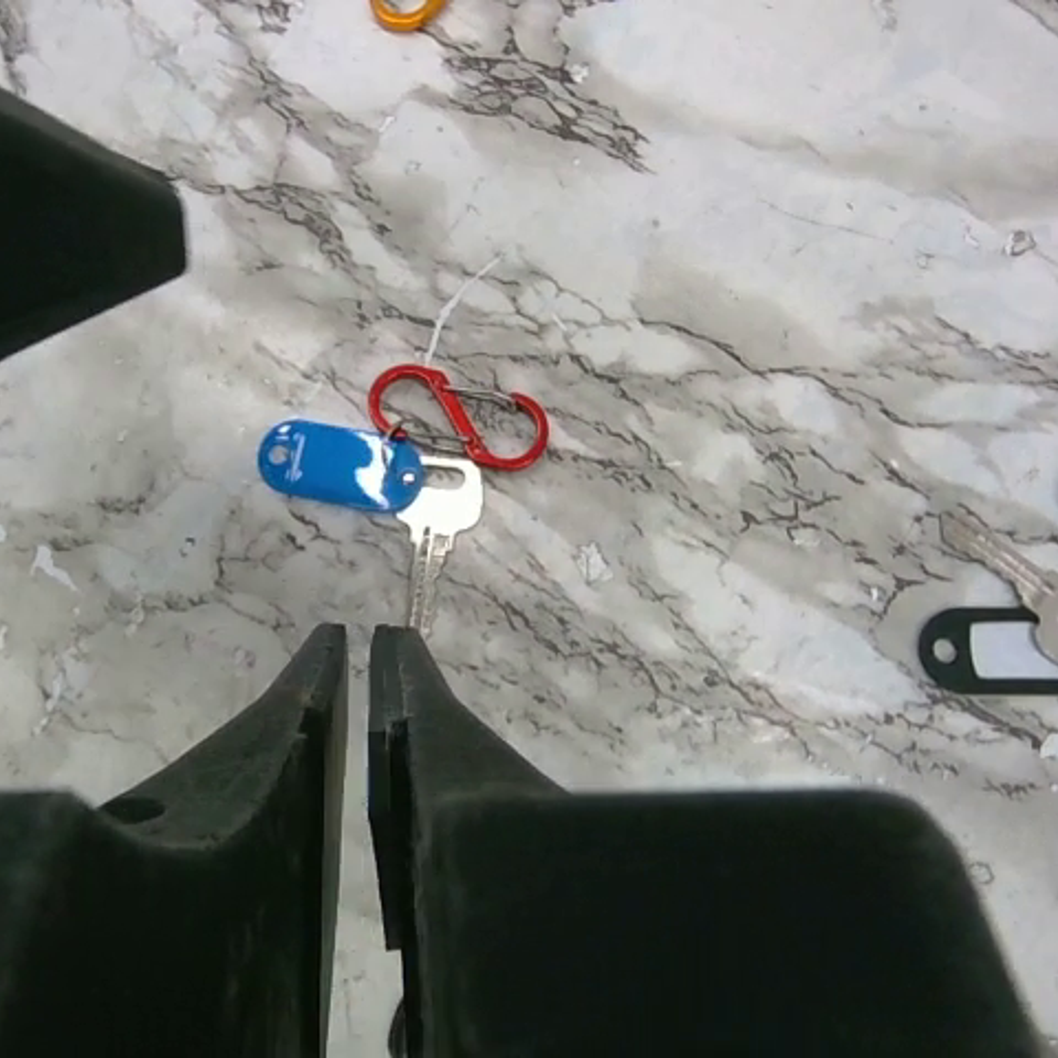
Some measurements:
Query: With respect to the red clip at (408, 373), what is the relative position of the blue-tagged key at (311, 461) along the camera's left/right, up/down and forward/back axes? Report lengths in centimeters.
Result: left 2.8 centimeters, then down 2.5 centimeters, then forward 0.4 centimeters
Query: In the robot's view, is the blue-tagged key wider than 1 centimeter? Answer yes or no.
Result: yes
